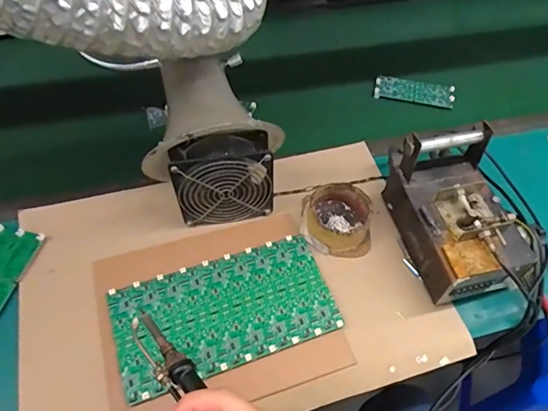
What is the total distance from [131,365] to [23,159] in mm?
375

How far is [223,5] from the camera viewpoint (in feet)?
1.525

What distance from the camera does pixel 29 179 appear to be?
2.134ft

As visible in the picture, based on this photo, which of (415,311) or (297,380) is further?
(415,311)

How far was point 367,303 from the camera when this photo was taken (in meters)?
0.503

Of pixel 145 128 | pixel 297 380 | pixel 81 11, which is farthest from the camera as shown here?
pixel 145 128

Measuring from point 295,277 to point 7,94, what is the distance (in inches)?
23.14

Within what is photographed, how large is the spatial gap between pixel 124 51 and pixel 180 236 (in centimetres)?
22.9

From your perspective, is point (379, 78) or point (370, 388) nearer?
point (370, 388)

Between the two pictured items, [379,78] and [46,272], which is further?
[379,78]

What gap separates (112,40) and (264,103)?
342mm

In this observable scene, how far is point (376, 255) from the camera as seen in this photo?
548 mm

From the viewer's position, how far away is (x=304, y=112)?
74.2 centimetres

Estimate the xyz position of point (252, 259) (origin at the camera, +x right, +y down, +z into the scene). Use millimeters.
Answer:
(-26, 70, 530)

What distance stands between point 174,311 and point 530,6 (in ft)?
3.244

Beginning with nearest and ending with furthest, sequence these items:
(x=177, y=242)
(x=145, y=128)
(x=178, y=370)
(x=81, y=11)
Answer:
(x=178, y=370) → (x=81, y=11) → (x=177, y=242) → (x=145, y=128)

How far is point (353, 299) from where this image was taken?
1.658ft

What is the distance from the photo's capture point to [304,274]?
51.8 centimetres

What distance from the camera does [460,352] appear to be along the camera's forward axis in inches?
18.57

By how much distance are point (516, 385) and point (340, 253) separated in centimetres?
56.7

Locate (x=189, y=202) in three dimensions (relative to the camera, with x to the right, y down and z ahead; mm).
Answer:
(-104, -1, 537)

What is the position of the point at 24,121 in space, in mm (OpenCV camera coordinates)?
(-396, -130, 718)

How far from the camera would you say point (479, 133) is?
51.5 cm
